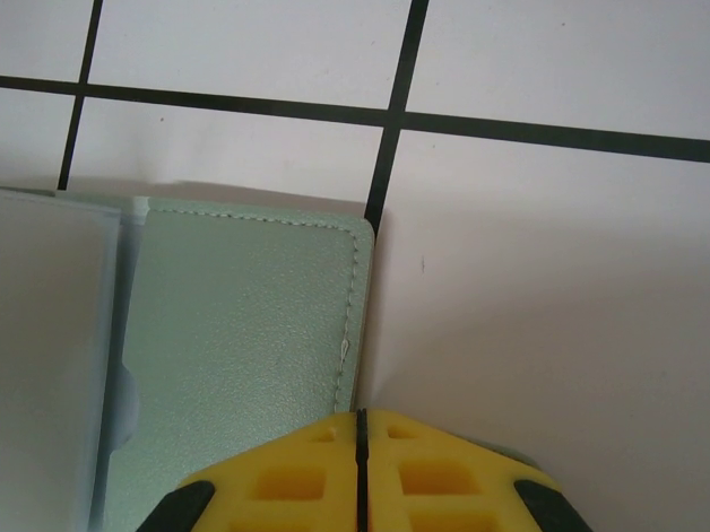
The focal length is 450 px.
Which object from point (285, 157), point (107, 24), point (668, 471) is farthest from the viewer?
point (107, 24)

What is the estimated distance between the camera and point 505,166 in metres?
0.09

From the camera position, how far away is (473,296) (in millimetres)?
90

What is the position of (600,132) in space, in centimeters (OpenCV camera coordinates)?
(4.6, -2.5, 8.3)

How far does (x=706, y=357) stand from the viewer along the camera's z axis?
0.248 ft

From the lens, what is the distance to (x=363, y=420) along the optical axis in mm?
83

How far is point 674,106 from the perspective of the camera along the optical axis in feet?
0.26

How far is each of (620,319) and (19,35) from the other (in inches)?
7.44

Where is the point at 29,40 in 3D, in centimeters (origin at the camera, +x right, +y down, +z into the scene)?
(-10.4, -7.2, 14.2)

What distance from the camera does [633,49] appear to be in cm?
8.2

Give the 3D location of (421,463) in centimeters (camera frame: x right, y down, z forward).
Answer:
(1.1, 3.1, 7.0)

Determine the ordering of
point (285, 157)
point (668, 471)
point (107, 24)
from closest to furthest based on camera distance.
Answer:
point (668, 471), point (285, 157), point (107, 24)

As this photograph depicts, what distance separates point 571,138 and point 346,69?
0.05 m

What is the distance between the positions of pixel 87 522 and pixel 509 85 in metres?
0.15

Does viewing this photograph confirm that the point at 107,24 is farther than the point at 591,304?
Yes

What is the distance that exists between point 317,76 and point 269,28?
0.77 inches

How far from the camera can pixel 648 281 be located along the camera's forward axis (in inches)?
3.12

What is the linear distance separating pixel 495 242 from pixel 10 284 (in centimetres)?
12.6

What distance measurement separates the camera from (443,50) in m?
0.10

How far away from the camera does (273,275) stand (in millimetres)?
99

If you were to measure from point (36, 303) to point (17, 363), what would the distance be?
1.7 cm

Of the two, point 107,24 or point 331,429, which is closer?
point 331,429
